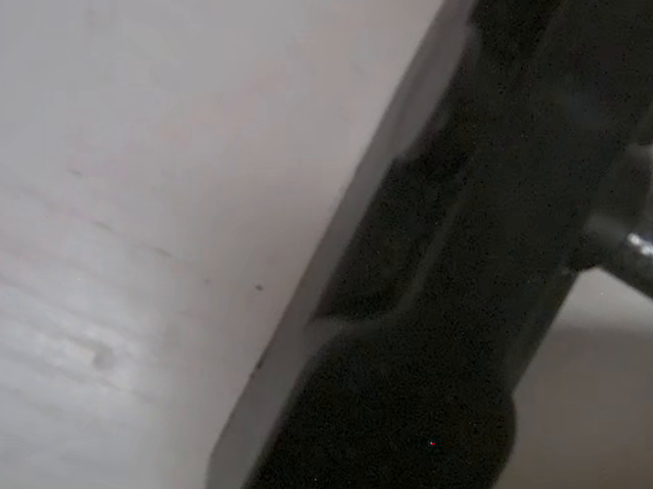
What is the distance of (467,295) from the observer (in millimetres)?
69

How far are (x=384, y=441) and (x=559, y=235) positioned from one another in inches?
1.13

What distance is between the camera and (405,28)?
3.38 inches

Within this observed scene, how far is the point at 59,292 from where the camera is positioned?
0.093m

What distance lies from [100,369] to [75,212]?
0.80 inches

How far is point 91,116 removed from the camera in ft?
0.290

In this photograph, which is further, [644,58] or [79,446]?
[79,446]

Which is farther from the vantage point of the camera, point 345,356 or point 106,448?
point 106,448

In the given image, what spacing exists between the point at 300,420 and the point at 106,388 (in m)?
0.037

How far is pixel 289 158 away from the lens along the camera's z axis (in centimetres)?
8.9

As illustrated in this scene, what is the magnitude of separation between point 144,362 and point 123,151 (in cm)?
2.7

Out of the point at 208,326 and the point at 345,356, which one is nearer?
the point at 345,356

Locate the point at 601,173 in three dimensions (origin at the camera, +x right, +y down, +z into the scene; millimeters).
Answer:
(29, -7, 67)

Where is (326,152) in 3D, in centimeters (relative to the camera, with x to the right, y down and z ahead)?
(0.1, -1.1, 8.9)

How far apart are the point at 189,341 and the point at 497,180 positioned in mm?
49

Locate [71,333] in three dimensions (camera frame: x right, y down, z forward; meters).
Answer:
(-0.033, 0.012, 0.095)

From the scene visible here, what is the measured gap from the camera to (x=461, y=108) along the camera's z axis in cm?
6.8

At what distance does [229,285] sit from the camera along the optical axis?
3.67 inches

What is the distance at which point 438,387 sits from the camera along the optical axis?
0.232 feet

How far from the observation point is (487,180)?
0.067 metres
